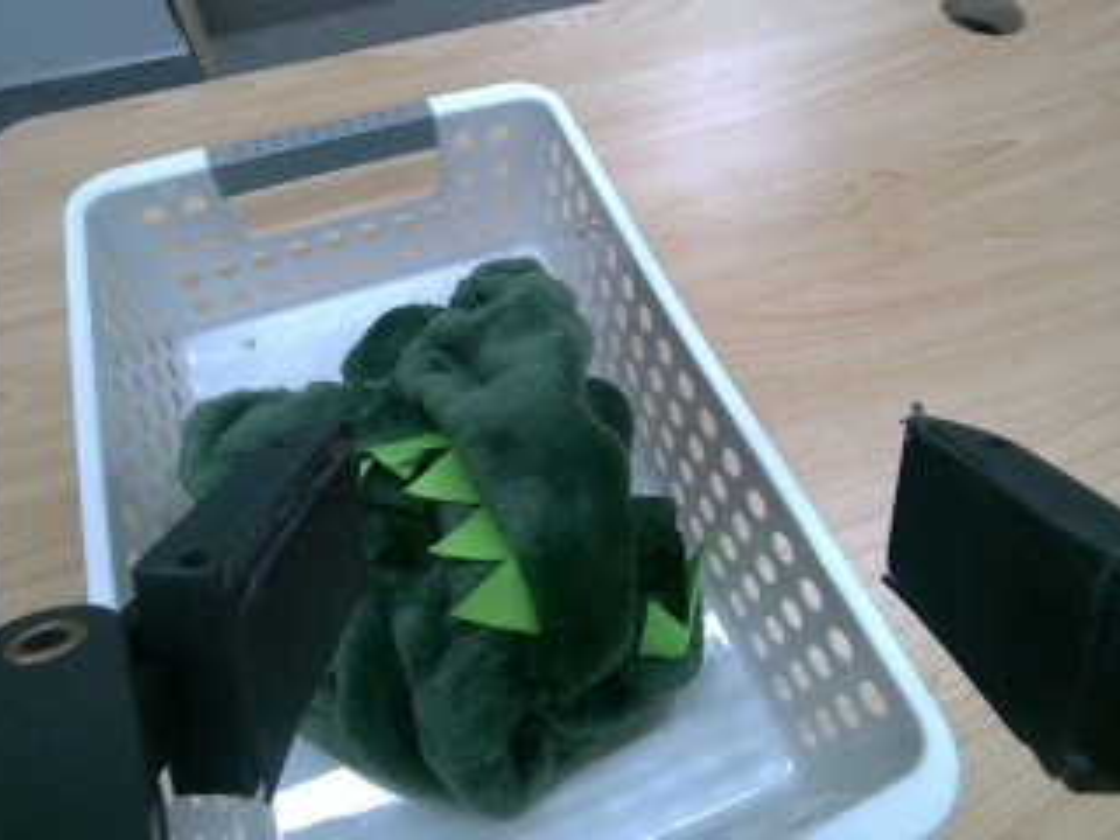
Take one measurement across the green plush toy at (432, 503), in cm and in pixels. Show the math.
Real size ≈ 15.4 cm
Opposite edges: (356, 348), (566, 772)
Size in pixels = √((566 − 356)² + (772 − 348)²) = 473 px
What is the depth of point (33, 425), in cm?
28.5
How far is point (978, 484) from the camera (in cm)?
8.3
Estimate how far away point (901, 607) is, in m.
0.256
